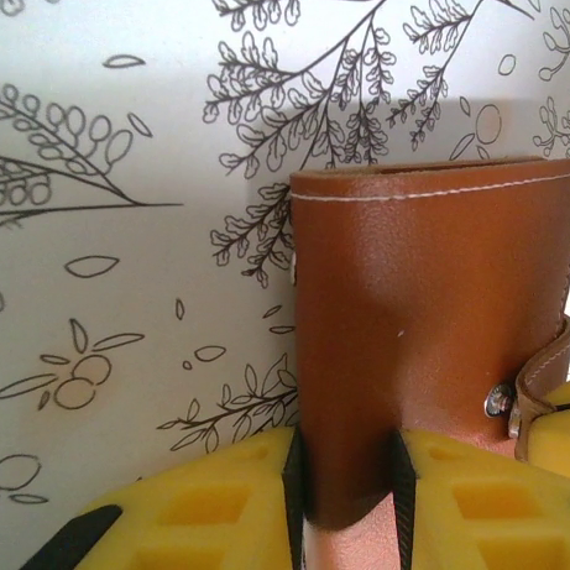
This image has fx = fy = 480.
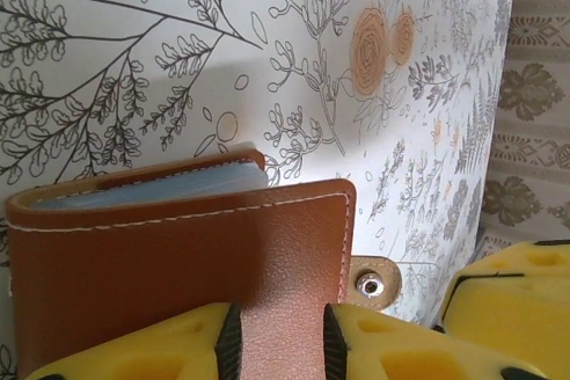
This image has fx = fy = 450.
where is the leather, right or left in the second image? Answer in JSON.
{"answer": "left"}
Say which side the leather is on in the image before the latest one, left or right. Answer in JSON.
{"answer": "right"}
